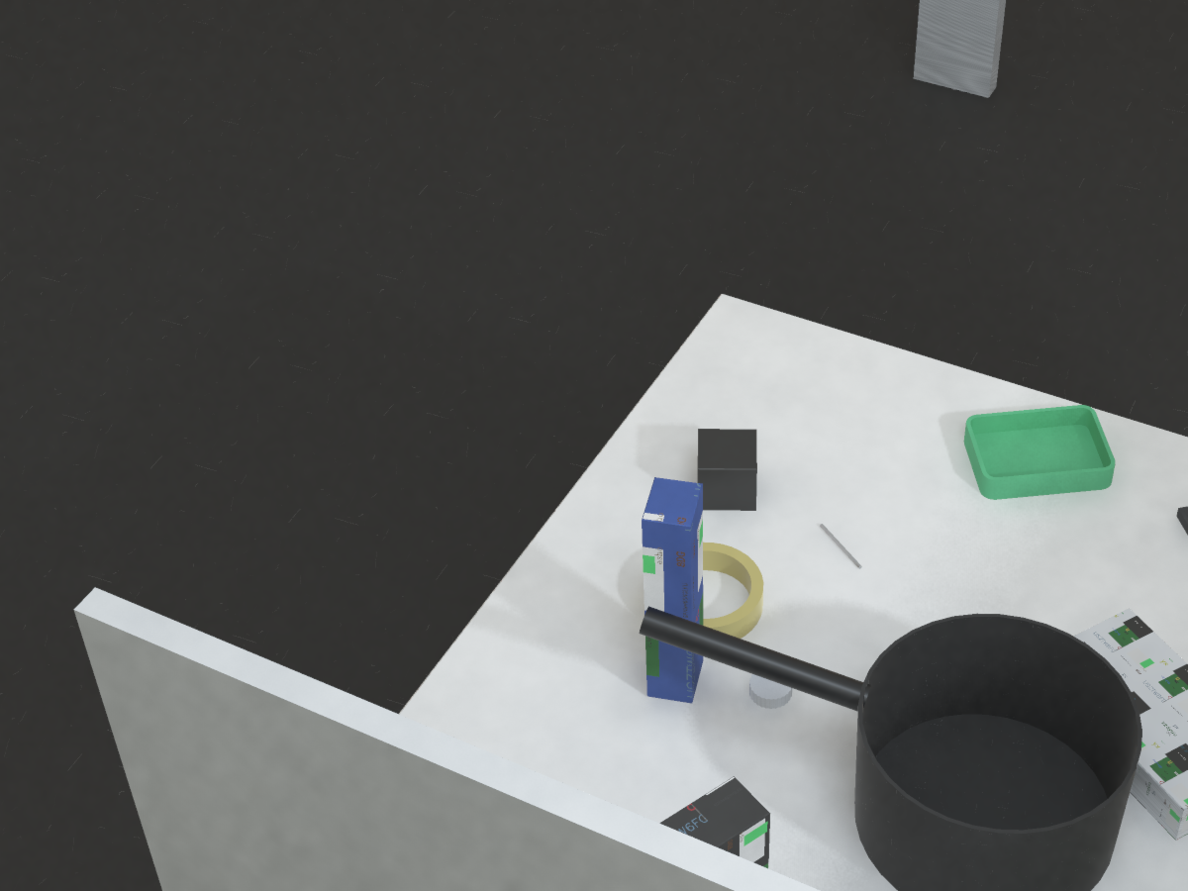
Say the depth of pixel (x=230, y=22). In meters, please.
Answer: 3.64
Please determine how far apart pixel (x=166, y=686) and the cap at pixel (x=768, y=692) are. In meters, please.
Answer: 0.57
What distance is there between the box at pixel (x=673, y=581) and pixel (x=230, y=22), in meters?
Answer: 2.36
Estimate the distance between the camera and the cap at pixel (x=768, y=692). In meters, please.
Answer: 1.63
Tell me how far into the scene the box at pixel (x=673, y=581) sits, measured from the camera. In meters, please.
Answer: 1.55
